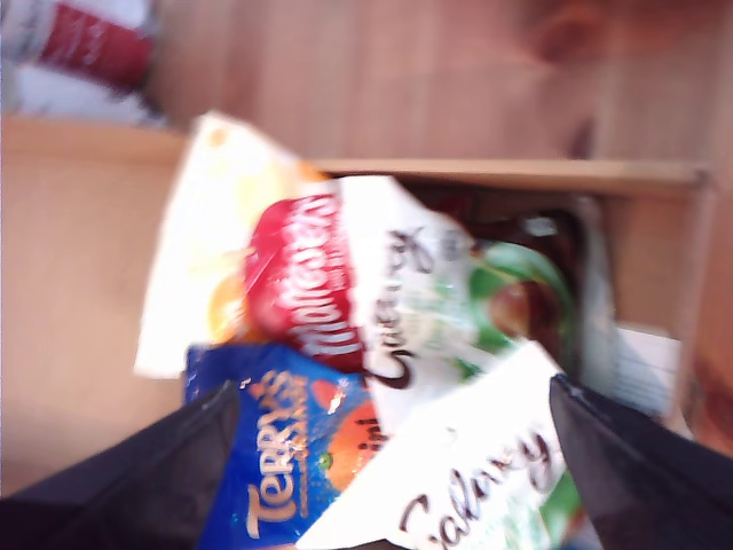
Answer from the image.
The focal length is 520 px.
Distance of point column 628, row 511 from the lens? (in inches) 3.8 in
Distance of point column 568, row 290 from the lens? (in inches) 8.7 in
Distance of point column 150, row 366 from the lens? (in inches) 10.2 in
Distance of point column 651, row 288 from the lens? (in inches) 9.0 in
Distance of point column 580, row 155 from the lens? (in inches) 9.5 in
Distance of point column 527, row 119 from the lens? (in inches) 10.0 in
